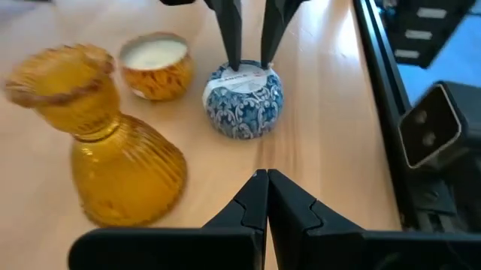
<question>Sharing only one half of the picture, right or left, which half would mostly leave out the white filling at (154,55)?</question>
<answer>right</answer>
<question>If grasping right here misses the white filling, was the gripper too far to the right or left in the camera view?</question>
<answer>right</answer>
